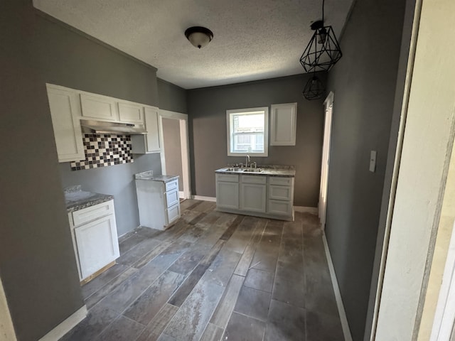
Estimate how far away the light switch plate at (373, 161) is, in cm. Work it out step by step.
Endpoints: (374, 150), (372, 172)
True span ≈ 12.6 cm
Span in pixels = √((374 − 372)² + (172 − 150)²) = 22 px
Focal length ≈ 180 px
Distance from the camera = focal length × true span ÷ span in pixels = 180 × 12.6 ÷ 22 = 103.1 cm
